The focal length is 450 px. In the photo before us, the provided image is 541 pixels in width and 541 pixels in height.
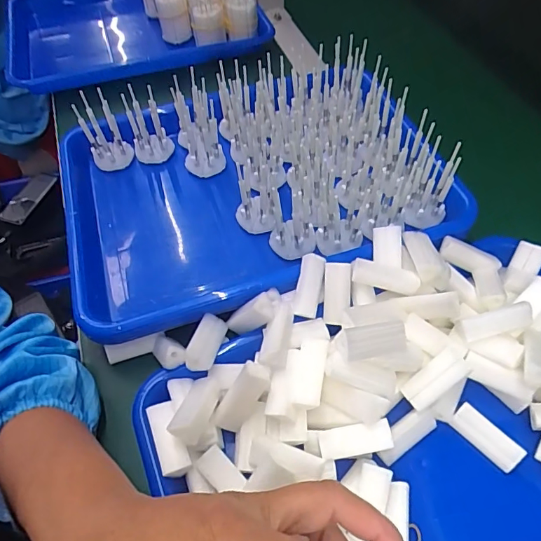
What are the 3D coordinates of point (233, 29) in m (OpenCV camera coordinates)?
(-0.047, -0.310, 0.578)

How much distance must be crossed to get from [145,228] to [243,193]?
9.7cm

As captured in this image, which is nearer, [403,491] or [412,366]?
[403,491]

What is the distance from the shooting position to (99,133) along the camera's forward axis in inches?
16.73

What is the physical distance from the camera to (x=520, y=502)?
0.939 feet

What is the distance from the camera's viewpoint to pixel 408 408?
31.3 cm

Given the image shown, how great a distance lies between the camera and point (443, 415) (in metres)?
0.308

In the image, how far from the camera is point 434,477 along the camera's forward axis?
0.296 meters

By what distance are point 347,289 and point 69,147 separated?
30.3 cm

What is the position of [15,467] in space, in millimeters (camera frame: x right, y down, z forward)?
(-132, 101, 232)

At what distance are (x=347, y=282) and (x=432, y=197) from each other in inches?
4.60

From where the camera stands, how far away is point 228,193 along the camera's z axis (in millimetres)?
430

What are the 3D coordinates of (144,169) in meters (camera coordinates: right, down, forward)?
(-0.125, -0.101, 0.447)

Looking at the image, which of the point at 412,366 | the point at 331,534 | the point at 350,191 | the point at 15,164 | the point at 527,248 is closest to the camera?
the point at 331,534

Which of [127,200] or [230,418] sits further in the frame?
[127,200]

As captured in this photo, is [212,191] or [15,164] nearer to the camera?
[212,191]

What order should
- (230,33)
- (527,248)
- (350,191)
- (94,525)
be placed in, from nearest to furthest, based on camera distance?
(94,525) < (527,248) < (350,191) < (230,33)

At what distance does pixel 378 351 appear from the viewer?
291 mm

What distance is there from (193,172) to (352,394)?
0.266m

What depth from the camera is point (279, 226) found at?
37.4 centimetres

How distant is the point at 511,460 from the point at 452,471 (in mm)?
37

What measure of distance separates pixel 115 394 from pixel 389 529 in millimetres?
229

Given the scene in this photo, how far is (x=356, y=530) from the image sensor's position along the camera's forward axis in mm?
196
